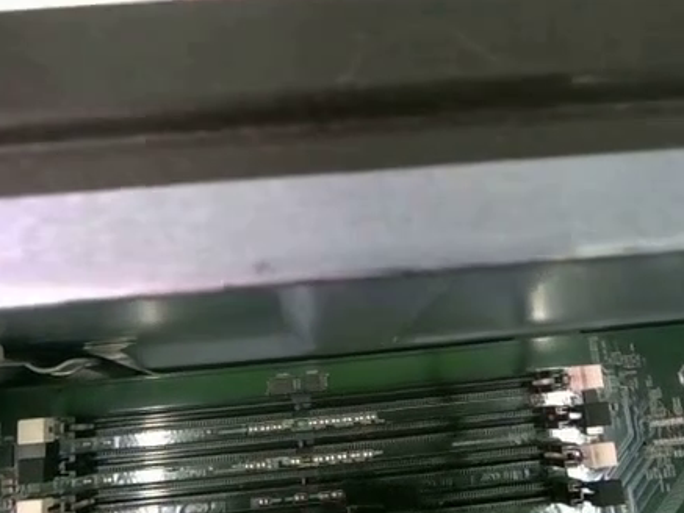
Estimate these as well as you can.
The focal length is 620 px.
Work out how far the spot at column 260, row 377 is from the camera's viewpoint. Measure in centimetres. 18.3cm.
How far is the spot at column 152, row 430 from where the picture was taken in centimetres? 17.8cm.
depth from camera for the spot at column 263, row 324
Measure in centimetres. 14.6cm.
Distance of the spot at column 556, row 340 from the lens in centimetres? 18.6cm.
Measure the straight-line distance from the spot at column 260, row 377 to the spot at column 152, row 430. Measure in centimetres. 3.4cm.
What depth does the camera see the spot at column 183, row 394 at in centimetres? 18.1cm.
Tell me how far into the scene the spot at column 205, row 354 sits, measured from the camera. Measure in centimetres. 17.1cm.
